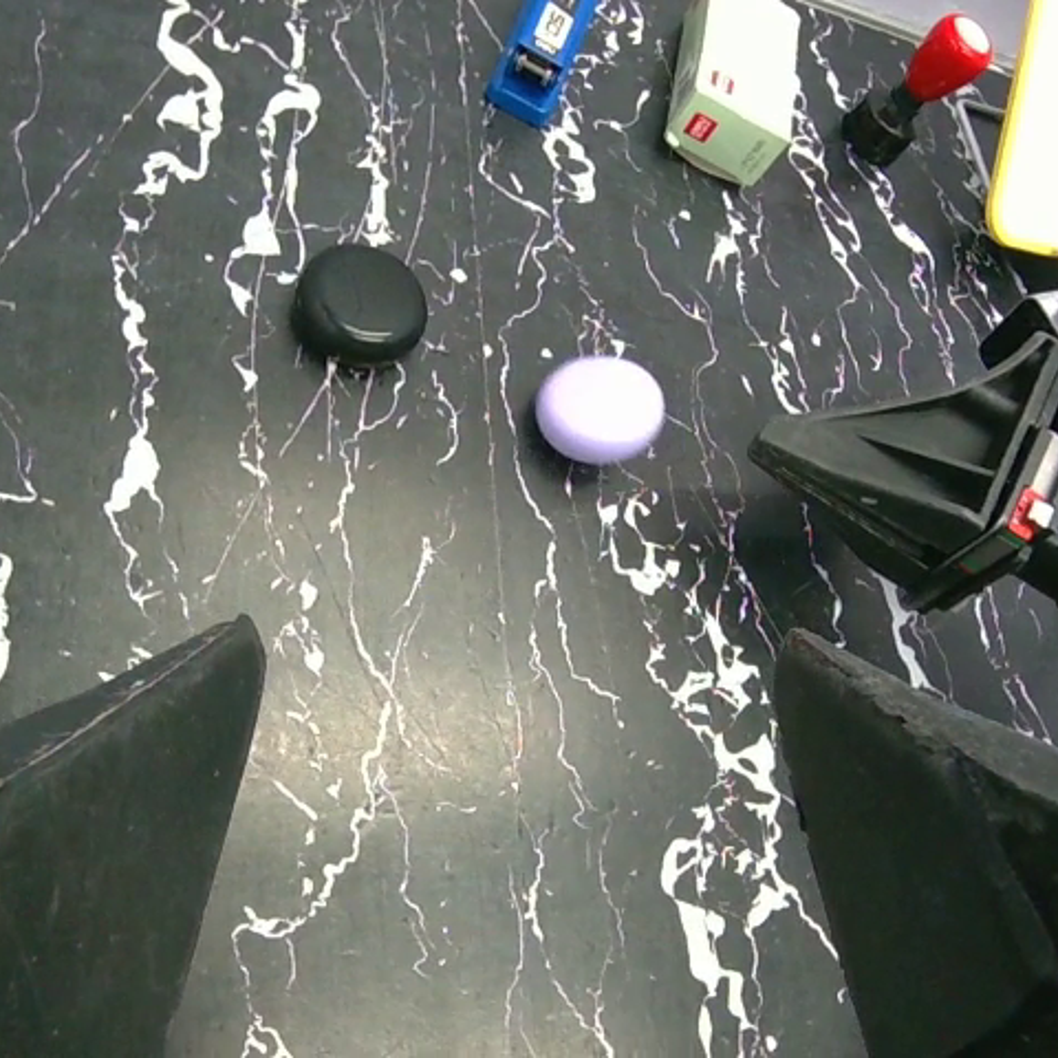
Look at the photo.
How wide is the lilac charging case, so I know how far to open the claw?
=> 51 mm
What's the distance from my viewpoint to the small white box?
=> 415 mm
Please report the distance between the lens and the lilac charging case.
=> 328 mm
